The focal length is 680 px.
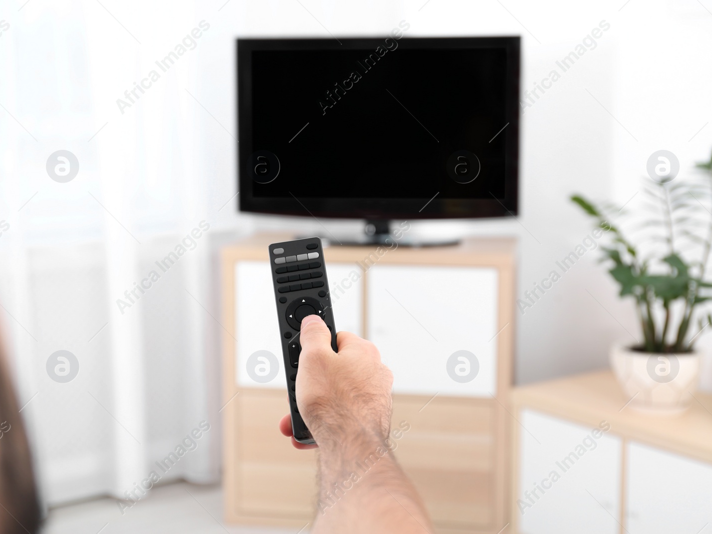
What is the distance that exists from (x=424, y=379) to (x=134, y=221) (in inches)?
38.6

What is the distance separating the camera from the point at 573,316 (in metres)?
2.09

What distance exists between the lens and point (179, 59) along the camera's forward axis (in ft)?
6.81

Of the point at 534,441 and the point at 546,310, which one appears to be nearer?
the point at 534,441

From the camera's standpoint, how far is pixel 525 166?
209cm

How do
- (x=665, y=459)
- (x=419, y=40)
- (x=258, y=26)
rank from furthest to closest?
(x=258, y=26)
(x=419, y=40)
(x=665, y=459)

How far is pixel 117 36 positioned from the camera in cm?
195

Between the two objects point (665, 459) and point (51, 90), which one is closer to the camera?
point (665, 459)

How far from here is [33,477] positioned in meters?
1.92

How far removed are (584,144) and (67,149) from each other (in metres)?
1.49

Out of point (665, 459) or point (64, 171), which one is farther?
point (64, 171)

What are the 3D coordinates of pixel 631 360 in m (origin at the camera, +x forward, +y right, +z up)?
(1.63, 0.66, -0.22)

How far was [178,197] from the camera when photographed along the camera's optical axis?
2125mm

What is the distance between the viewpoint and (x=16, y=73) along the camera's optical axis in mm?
1845

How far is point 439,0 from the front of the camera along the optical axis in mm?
2109

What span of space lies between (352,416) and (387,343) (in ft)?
3.43

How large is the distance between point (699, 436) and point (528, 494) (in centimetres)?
47

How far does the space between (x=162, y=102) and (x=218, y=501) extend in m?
1.24

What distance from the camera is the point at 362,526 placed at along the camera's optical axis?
680mm

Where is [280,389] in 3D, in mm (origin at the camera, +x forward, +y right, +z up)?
(1895, -209, -342)

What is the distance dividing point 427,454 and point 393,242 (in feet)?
1.91

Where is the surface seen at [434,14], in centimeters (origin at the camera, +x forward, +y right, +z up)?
(211, 24, 79)

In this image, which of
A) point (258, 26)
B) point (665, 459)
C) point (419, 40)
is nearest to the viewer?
point (665, 459)
